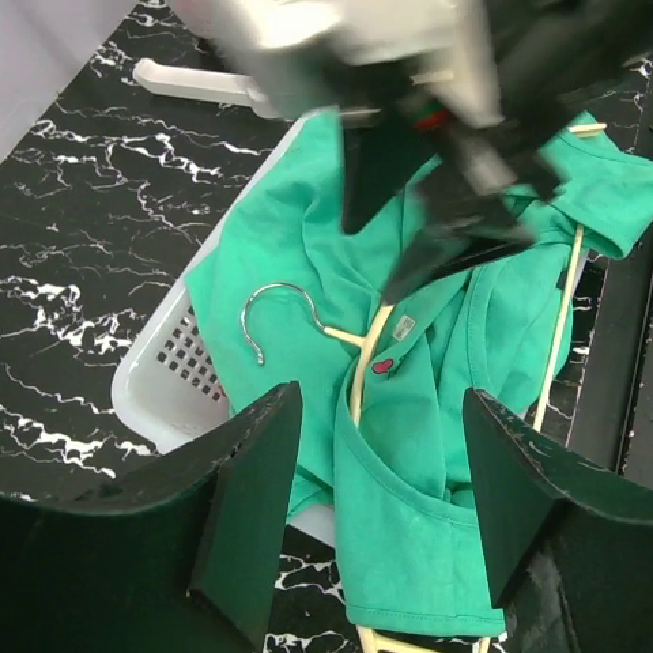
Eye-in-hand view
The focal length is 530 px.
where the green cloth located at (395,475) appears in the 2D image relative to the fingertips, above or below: below
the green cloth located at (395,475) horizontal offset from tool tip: 0.2 inches right
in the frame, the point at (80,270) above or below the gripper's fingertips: above
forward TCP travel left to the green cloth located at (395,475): 1.7 inches
